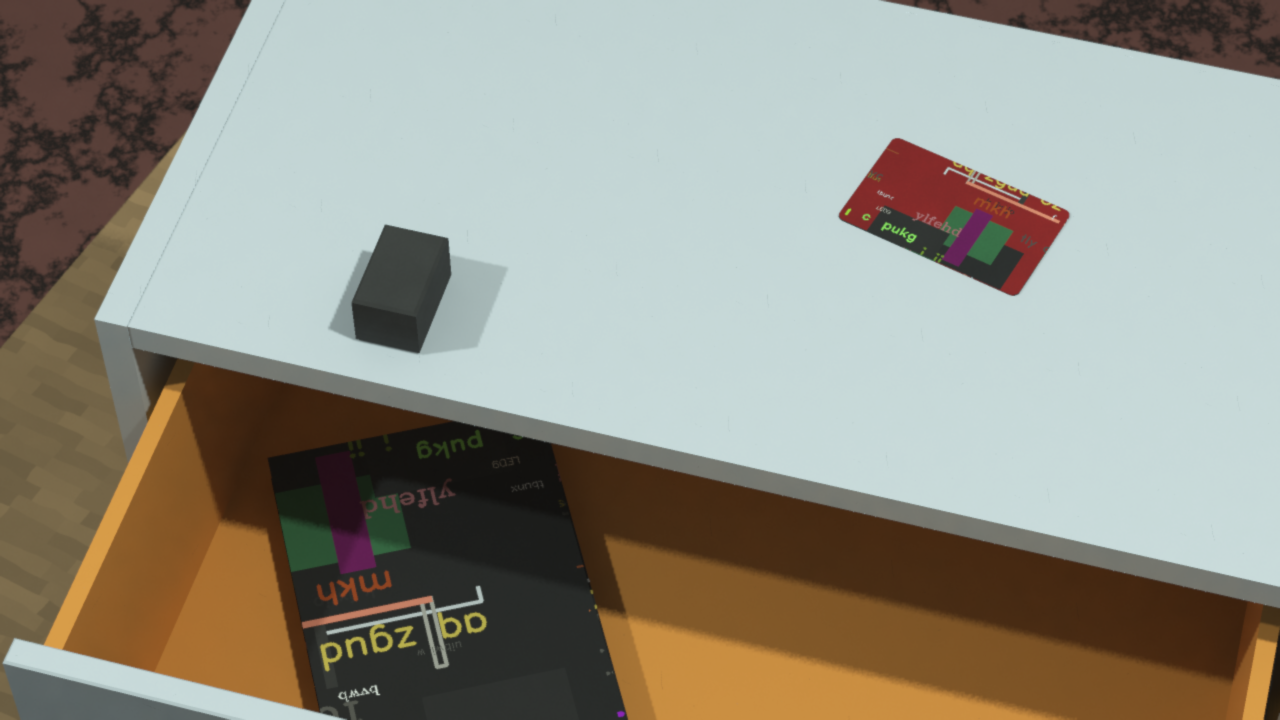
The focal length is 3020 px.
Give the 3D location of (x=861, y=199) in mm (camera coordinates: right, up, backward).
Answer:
(95, 69, -1303)

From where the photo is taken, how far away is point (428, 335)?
125.9 cm

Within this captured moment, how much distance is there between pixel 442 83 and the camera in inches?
52.95

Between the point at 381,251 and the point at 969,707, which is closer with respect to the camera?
the point at 381,251

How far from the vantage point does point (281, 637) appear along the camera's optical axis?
1355 millimetres

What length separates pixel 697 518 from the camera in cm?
139.4

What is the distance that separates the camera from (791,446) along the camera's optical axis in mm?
1224

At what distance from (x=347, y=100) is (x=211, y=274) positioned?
0.366 feet

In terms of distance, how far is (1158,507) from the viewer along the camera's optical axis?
3.956ft

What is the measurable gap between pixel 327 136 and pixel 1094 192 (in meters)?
0.335

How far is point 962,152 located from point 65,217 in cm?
169.3

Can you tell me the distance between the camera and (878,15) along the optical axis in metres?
1.370

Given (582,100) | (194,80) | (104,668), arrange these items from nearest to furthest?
(104,668)
(582,100)
(194,80)

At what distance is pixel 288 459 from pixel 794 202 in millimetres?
271

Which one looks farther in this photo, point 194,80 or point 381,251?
point 194,80

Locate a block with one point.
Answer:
(401, 288)

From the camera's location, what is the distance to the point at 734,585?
1372 mm

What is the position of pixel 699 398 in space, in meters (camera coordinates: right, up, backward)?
(0.024, -0.016, -1.239)
